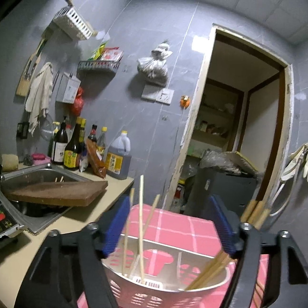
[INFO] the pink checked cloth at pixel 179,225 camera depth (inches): 16.5
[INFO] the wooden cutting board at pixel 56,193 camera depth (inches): 13.9
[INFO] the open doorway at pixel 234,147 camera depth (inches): 73.9
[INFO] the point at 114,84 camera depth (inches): 31.7
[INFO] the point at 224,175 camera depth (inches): 44.6
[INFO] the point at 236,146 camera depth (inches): 73.2
